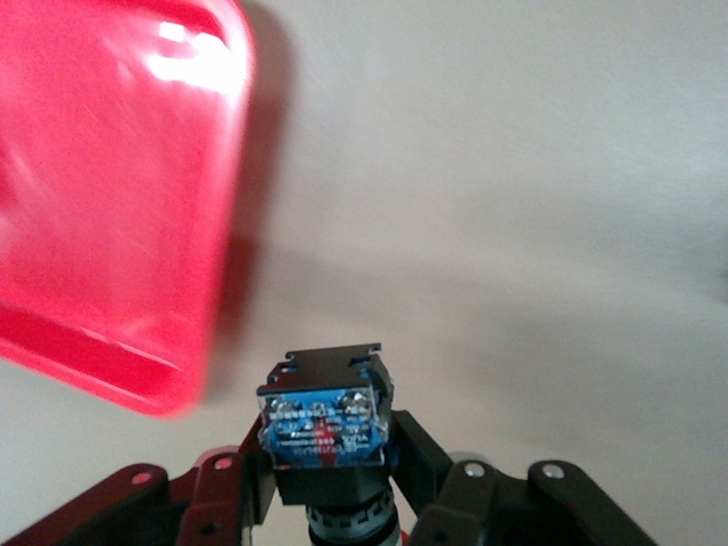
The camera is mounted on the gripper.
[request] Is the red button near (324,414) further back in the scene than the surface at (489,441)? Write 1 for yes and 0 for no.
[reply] 0
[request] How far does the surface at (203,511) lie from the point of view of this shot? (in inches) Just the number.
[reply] 3.6
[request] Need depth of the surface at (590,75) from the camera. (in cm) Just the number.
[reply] 21.3
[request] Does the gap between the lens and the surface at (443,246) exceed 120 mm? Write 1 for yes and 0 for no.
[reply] 1
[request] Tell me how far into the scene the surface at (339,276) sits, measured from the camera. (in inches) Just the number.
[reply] 10.6
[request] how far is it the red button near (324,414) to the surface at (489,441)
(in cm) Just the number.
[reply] 19.7
